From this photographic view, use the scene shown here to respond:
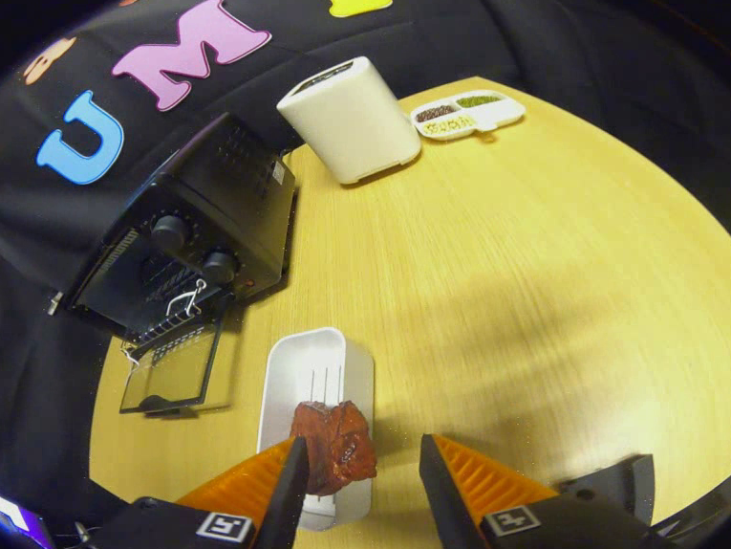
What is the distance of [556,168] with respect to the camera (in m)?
0.26

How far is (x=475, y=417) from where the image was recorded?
0.536ft

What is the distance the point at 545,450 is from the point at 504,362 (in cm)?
7.1

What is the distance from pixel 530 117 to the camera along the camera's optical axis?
336 millimetres

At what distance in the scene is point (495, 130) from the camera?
1.147ft

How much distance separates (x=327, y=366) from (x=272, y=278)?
13.5 centimetres

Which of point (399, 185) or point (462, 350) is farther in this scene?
point (399, 185)

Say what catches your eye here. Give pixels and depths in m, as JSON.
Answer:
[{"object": "tray", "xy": [310, 369], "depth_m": 0.241}]

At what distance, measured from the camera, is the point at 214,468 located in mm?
229

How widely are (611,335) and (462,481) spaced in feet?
0.47

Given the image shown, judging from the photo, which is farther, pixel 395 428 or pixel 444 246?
pixel 444 246

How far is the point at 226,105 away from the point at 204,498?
832mm

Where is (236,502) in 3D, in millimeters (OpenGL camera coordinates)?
(-42, -81, -67)

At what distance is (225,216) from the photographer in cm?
27.4

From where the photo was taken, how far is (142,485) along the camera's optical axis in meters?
0.26

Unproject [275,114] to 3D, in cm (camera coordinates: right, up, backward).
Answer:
(-21.3, 46.1, -65.5)

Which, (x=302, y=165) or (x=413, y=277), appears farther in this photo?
(x=302, y=165)

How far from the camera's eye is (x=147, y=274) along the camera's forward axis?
0.46 m
